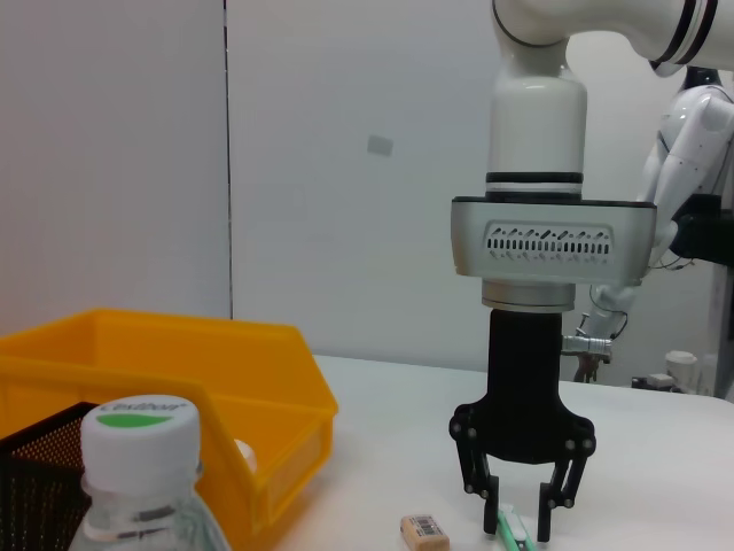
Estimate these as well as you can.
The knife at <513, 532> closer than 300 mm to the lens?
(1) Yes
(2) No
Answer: 2
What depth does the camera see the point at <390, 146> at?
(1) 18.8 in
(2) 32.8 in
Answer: 2
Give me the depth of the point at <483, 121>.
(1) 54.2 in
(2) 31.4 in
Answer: 2
